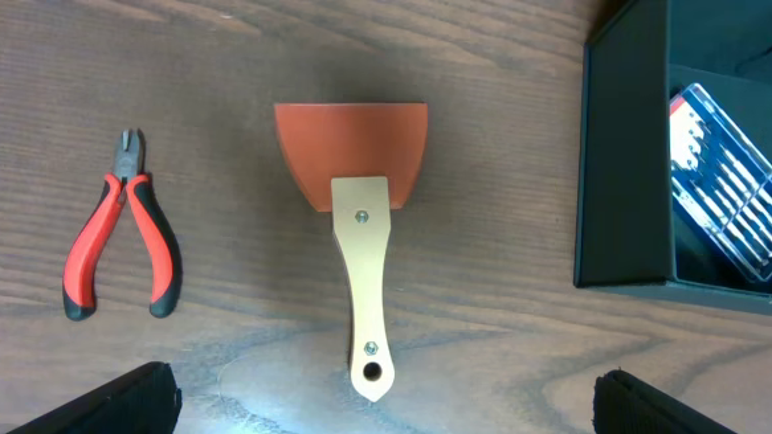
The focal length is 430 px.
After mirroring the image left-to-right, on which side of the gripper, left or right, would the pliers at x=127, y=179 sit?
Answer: right
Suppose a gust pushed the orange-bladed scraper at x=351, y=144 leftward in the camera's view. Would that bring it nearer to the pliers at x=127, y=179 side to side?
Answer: yes
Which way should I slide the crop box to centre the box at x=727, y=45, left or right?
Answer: right
